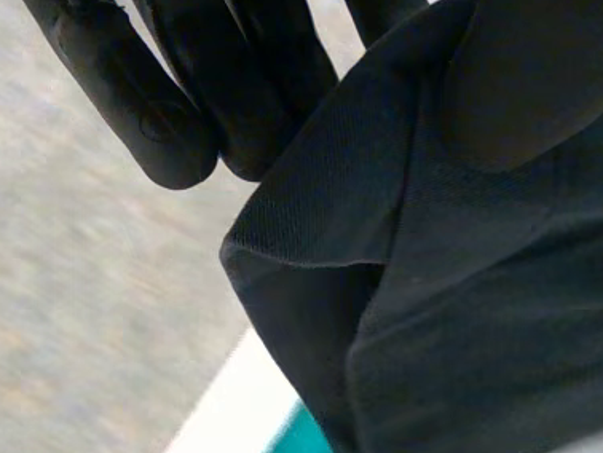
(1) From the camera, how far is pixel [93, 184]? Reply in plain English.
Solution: Pixel [93, 184] has a depth from the camera of 571 mm.
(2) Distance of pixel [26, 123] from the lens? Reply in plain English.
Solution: The distance from the camera to pixel [26, 123] comes out to 541 mm.
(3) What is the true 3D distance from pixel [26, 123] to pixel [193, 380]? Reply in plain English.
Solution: The distance from pixel [26, 123] to pixel [193, 380] is 288 mm.
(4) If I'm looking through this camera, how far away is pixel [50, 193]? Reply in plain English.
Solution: The camera is separated from pixel [50, 193] by 555 mm.
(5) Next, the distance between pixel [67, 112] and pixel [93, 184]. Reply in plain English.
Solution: Measured in 3D, the distance from pixel [67, 112] to pixel [93, 184] is 67 mm.
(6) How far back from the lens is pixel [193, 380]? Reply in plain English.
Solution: Along the camera's viewing axis, pixel [193, 380] is 634 mm out.
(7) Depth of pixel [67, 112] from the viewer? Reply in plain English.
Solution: Seen from the camera, pixel [67, 112] lies at a depth of 555 mm.
